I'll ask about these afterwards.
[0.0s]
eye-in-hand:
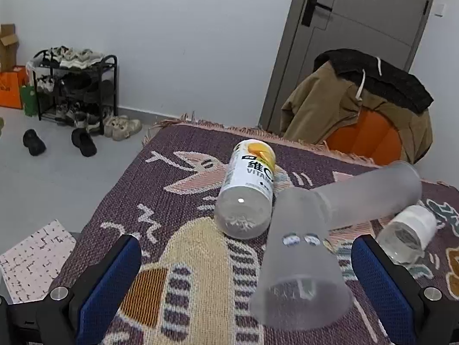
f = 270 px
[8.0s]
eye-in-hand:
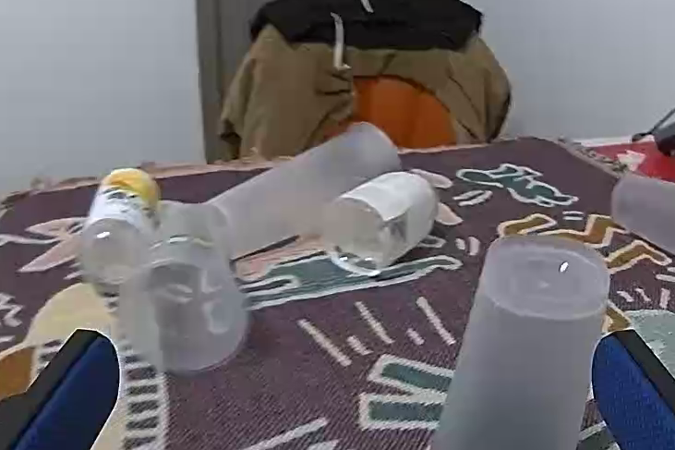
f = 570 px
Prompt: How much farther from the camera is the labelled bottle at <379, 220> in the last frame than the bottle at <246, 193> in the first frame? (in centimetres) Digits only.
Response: 17.0

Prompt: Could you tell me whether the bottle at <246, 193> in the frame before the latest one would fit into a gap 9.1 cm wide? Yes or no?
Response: Yes.

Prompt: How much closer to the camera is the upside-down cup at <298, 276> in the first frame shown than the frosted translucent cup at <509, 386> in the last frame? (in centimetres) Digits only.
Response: 2.8

